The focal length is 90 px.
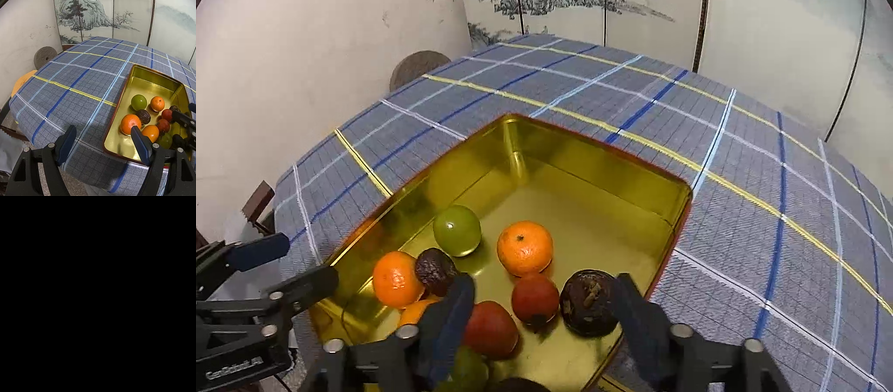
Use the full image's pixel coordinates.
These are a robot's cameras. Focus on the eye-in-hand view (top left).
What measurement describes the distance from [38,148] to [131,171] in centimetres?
19.8

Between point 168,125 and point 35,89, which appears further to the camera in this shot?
point 35,89

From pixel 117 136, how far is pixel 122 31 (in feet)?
3.607

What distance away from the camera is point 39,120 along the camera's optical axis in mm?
195

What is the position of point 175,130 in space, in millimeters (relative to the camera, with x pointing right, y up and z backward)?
(189, -79, -155)

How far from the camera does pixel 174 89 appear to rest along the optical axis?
0.220 meters

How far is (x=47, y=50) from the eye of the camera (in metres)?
1.228

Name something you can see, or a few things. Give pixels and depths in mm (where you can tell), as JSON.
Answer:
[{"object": "folding screen", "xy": [103, 19]}, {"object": "orange stool", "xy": [23, 81]}, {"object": "blue plaid tablecloth", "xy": [72, 84], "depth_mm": 267}, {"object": "gold metal tray", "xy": [152, 72], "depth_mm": 227}, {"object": "round stone disc", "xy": [44, 57], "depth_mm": 1235}, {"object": "green fruit", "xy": [139, 102], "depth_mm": 177}]

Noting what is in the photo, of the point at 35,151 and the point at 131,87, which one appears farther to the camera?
the point at 131,87

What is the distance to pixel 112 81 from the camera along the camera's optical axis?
26.6 centimetres

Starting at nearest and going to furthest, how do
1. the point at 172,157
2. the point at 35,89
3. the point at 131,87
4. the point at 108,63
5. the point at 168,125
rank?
the point at 172,157
the point at 168,125
the point at 131,87
the point at 35,89
the point at 108,63

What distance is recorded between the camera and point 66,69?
1.051ft

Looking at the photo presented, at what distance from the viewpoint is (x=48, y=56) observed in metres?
1.280

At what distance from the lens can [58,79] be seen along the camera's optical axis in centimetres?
29.0

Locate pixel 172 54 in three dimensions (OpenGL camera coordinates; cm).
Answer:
(72.5, 44.8, -61.6)

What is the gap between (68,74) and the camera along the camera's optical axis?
300 millimetres

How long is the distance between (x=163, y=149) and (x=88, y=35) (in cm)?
145.0

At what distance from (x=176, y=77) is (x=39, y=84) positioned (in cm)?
54.1
